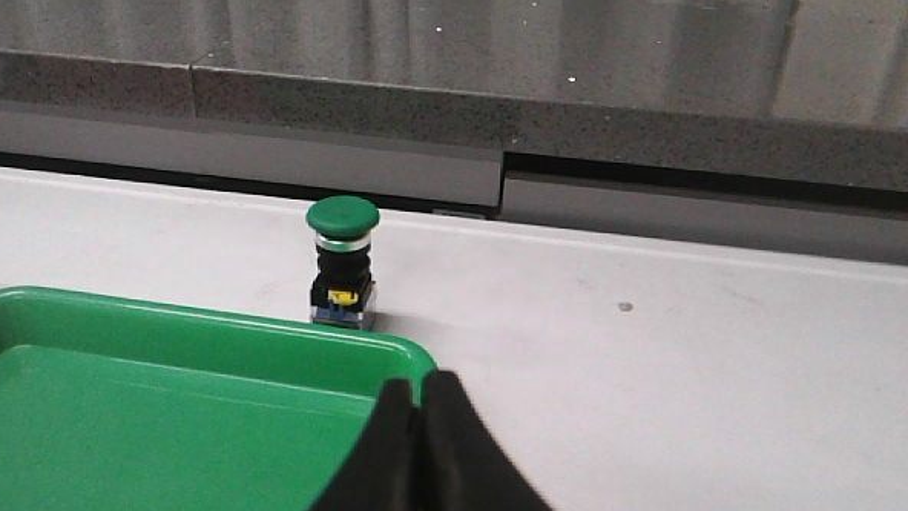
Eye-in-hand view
What translation of the gripper, in its own frame, lands the fingertips on the green tray at (x=126, y=450)? Answer: left by 13.4 cm / down by 14.5 cm / forward by 18.8 cm
Say the depth of the green button at (x=341, y=217). Answer: 39.0 cm
Q: lateral offset of the green button at (x=341, y=217) from the end effector's fingertips. Answer: left by 4.2 cm
